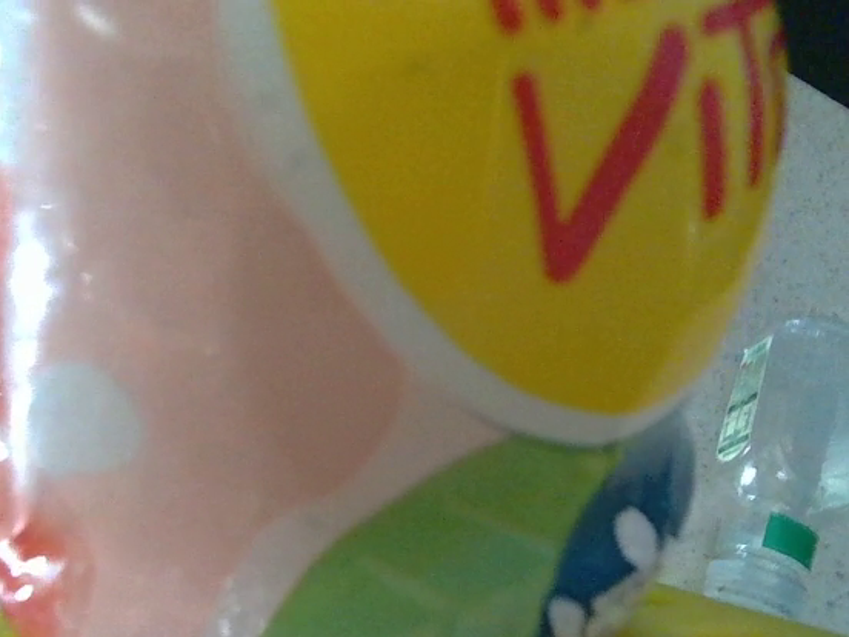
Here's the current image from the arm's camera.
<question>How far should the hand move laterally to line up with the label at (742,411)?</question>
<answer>Right 20.6 centimeters.</answer>
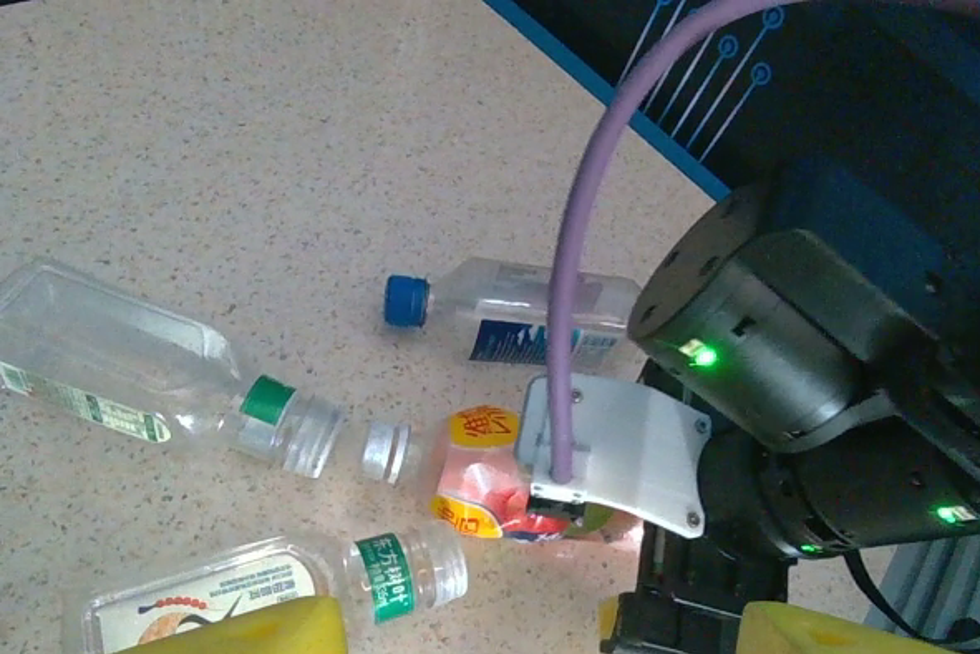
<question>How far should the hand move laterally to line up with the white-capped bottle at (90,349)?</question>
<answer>Left 20.6 centimeters.</answer>
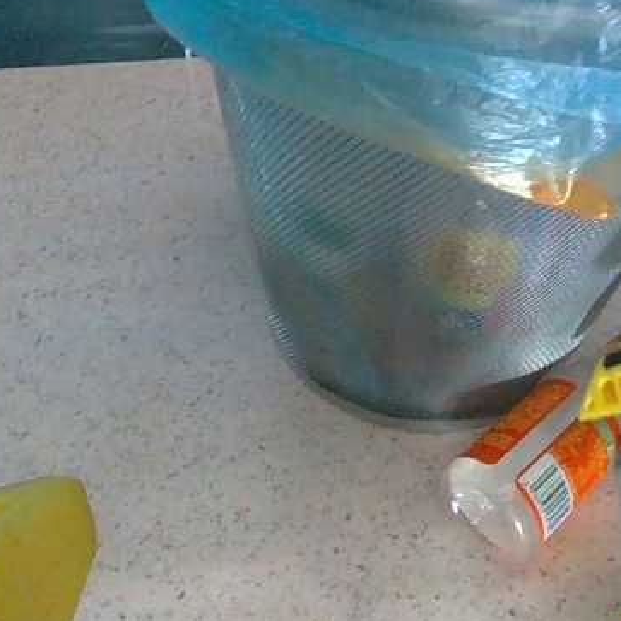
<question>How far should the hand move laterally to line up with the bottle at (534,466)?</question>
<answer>Right 6.6 centimeters.</answer>
